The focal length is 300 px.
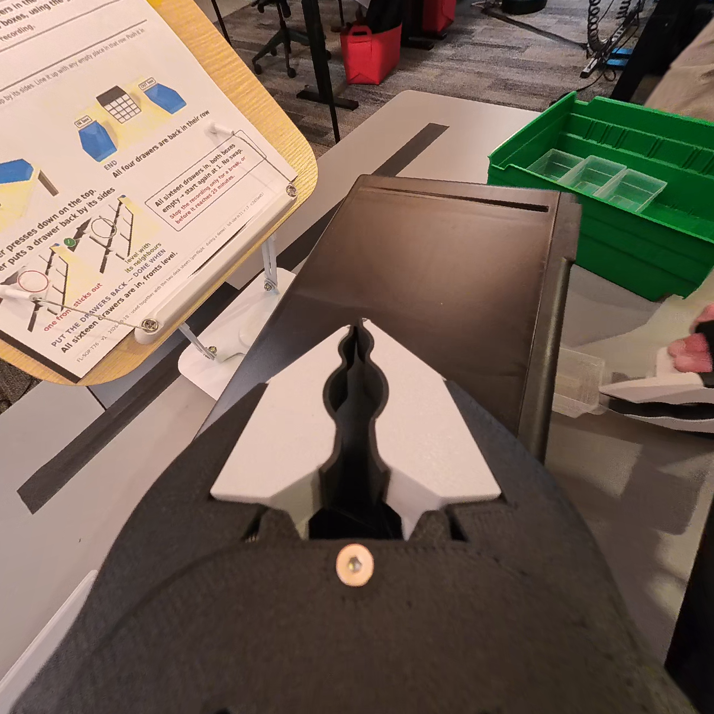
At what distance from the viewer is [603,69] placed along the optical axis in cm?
194.6

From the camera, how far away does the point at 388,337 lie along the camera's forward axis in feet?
0.394

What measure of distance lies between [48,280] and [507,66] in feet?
10.219

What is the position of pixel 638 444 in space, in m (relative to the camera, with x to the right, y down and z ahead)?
(0.297, 0.093, 0.316)

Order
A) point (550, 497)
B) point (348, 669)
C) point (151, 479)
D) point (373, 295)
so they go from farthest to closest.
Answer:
point (151, 479) → point (373, 295) → point (550, 497) → point (348, 669)

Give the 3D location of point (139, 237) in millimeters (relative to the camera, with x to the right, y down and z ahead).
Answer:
(-187, -103, 257)

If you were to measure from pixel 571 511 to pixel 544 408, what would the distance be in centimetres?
7.5

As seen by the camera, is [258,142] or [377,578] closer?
[377,578]

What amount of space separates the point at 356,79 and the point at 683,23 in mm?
1969

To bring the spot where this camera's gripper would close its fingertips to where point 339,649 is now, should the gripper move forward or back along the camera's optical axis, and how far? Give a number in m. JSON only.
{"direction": "back", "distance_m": 0.111}

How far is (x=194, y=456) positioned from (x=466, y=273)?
16.6cm

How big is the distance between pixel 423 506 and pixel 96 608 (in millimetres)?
59

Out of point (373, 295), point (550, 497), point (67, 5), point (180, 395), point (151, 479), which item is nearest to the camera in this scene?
point (550, 497)

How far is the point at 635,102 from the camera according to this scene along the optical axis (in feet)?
5.754

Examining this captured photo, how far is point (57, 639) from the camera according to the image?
299 mm

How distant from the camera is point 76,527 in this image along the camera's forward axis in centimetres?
35.1

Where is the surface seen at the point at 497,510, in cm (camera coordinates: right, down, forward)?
(2.8, 3.1, 6.1)

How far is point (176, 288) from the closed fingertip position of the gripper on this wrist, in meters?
0.194

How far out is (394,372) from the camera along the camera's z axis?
10.0 cm

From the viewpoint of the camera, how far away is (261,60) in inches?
110.29

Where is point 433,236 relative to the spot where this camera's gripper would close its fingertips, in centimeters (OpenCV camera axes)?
(5.0, -6.3, 4.4)

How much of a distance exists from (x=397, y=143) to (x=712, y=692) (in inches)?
33.51

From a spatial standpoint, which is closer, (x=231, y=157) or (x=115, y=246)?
(x=115, y=246)

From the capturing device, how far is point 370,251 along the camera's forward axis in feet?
0.647

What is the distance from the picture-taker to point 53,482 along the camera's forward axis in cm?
38.1

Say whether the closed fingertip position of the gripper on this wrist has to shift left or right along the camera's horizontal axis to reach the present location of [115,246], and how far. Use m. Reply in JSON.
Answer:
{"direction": "left", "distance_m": 0.201}

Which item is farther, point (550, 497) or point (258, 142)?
point (258, 142)
